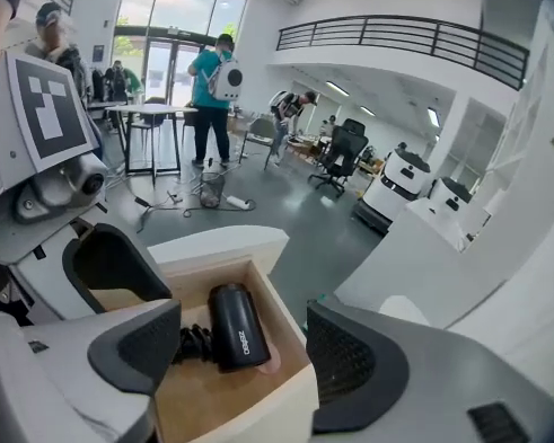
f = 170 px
depth at the dryer seen at (237, 342): 0.6 feet
the spot at (393, 158)/the spot at (345, 203) closer to camera: the spot at (393, 158)
farther of the spot at (204, 147) and the spot at (214, 154): the spot at (214, 154)
depth at the spot at (346, 275): 4.8 feet
